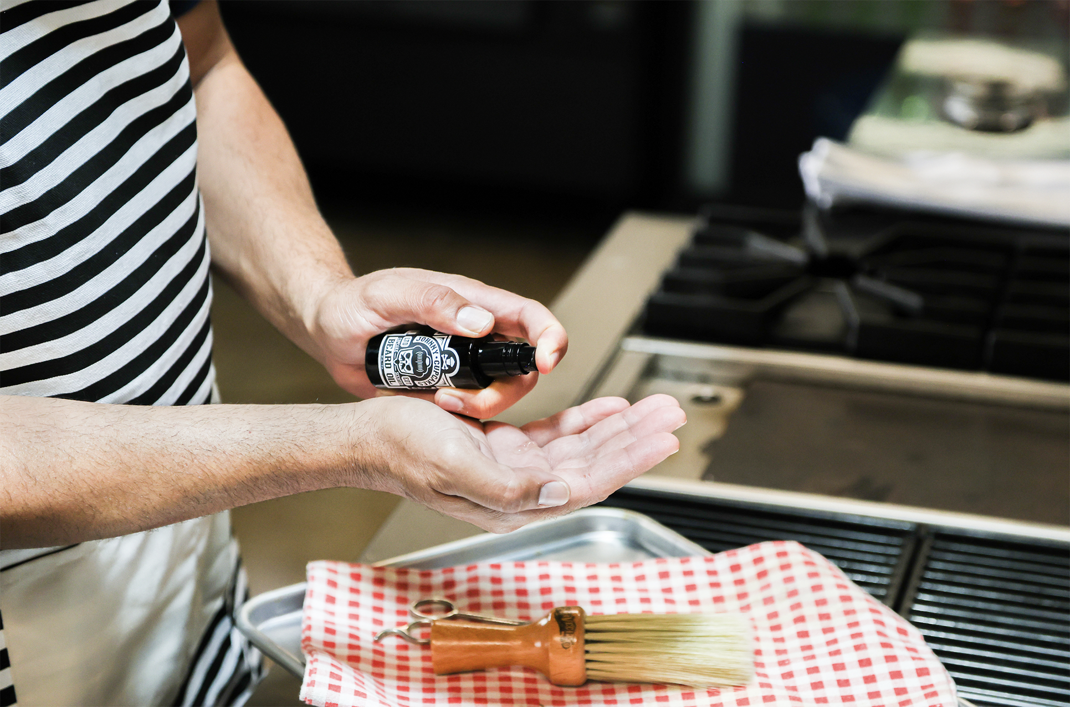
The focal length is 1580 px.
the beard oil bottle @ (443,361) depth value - 97 cm
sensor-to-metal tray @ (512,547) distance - 110 cm
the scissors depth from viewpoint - 101 cm
